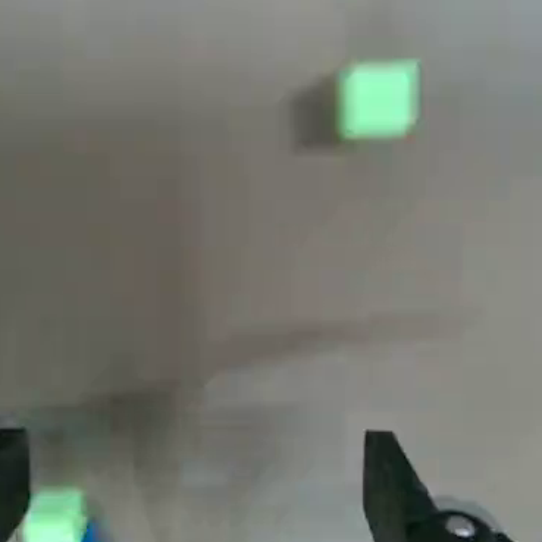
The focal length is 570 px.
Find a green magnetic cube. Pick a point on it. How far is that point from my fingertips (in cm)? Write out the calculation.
Where the fingertips would meet: at (200, 439), depth ≈ 15.6 cm
Green magnetic cube: at (379, 103), depth ≈ 19.1 cm
Forward = object depth - fingertip depth = 19.1 - 15.6 = 3.5 cm
Right of the fingertips ≈ 5.8 cm
Down from the fingertips ≈ -10.1 cm
Total distance = √(forward² + right² + down²) = √(3.5² + 5.8² + (-10.1)²) = 12.2 cm
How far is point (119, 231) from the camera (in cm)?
21.7
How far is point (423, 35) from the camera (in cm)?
19.8
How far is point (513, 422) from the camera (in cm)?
25.4
